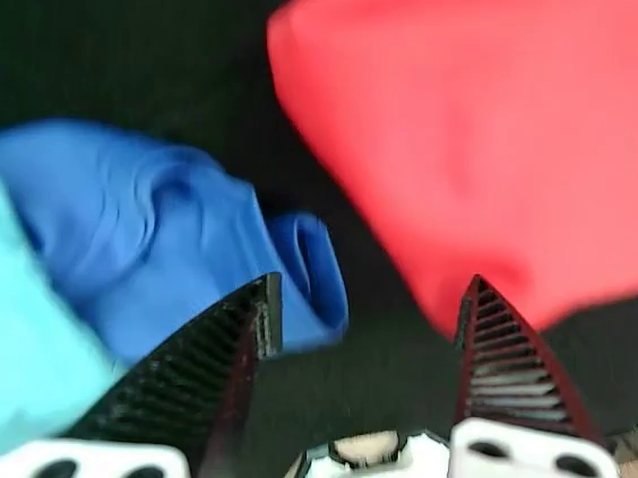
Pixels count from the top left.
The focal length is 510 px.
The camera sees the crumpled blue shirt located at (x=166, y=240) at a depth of 173 mm.
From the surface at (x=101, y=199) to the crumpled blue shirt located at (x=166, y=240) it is 24 mm.
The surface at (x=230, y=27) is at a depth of 148 mm.
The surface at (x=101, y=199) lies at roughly 163 mm from the camera.
